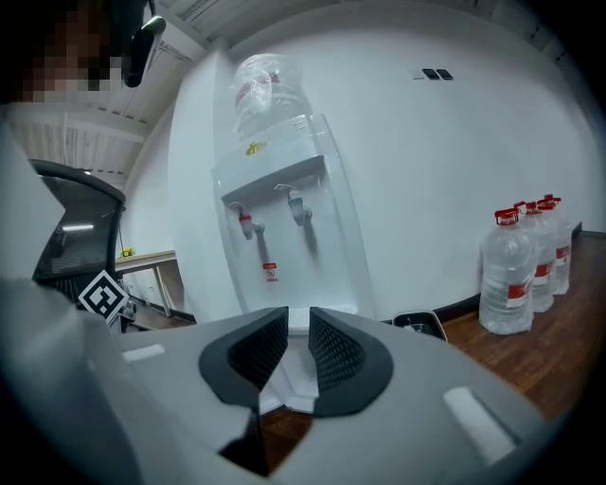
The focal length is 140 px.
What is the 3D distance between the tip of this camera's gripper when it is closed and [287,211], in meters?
0.209

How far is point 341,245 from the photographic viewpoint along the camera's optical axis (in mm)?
252

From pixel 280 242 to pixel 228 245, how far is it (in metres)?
0.122

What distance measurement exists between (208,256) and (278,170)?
1.837 feet

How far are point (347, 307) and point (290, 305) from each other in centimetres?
12.3

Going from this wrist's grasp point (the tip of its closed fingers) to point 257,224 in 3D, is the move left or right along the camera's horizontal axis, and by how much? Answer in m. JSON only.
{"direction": "left", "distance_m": 0.091}

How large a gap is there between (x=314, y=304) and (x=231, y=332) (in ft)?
0.785

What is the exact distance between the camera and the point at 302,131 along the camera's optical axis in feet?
0.739

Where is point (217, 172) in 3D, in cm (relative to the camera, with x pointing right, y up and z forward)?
(-20.4, 15.8, 29.4)

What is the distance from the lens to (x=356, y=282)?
236 millimetres

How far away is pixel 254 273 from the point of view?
316 millimetres

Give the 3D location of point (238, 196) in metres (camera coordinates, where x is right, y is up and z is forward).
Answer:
(-0.146, 0.096, 0.300)

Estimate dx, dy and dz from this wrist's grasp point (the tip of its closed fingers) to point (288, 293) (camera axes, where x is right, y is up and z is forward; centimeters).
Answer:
(-2.4, -6.4, 19.1)

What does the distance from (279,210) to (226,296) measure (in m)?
0.503

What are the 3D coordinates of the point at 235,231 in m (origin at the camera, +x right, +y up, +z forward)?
(-0.154, 0.017, 0.308)

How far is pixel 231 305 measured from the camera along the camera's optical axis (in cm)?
55.6

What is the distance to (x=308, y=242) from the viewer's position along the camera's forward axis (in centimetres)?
27.5

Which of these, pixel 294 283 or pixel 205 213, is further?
pixel 205 213

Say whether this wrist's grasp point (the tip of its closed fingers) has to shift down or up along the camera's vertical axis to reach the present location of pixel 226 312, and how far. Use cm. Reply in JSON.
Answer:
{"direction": "down", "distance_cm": 28.6}

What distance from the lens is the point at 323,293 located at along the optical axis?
0.271 metres

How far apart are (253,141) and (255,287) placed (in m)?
0.323

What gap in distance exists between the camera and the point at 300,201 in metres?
0.228

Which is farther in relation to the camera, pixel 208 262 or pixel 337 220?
pixel 208 262

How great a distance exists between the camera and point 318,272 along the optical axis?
0.272 m

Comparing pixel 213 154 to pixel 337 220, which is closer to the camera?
pixel 337 220
